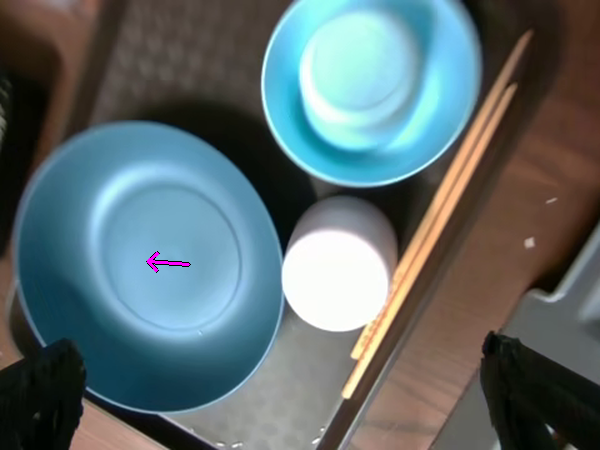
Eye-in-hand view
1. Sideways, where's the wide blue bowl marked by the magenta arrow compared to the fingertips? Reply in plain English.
For the wide blue bowl marked by the magenta arrow: 10.1 centimeters left.
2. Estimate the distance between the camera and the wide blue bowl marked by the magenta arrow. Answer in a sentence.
The camera is 32.2 centimeters from the wide blue bowl marked by the magenta arrow.
